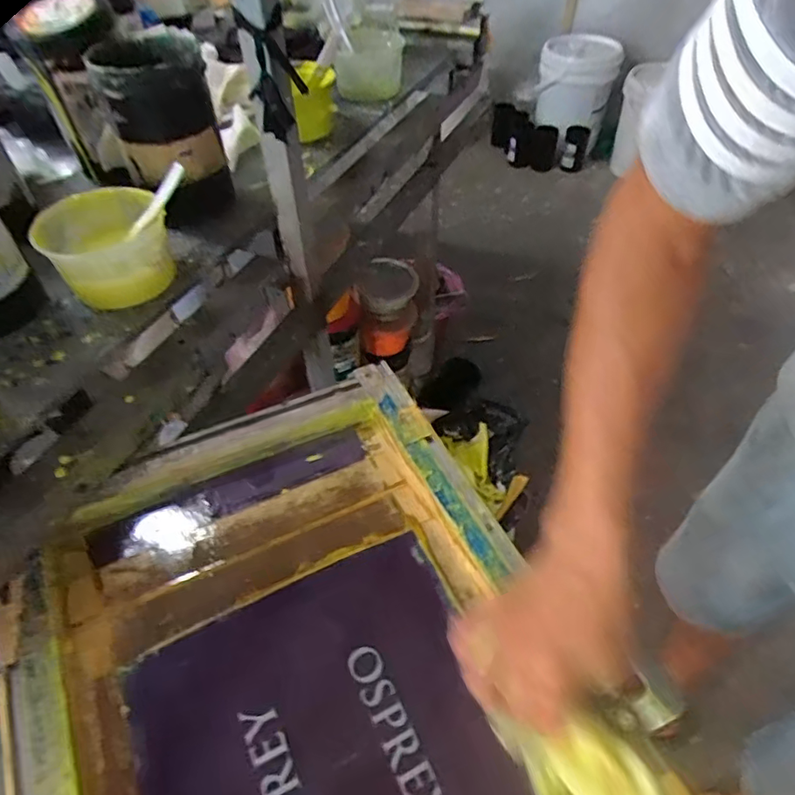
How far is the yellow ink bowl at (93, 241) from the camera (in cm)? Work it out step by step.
Edges: (28, 241), (170, 242)
True span ≈ 13.1 cm
Span in pixels = √((170 - 28)² + (242 - 241)²) = 142 px
Focal length ≈ 550 px
Depth = focal length × true span / span in pixels = 550 × 13.1 / 142 = 50.7 cm
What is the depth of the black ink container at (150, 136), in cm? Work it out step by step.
Edges: (136, 33), (191, 226)
True span ≈ 21.1 cm
Span in pixels = √((191 - 136)² + (226 - 33)²) = 201 px
Depth = focal length × true span / span in pixels = 550 × 21.1 / 201 = 57.7 cm
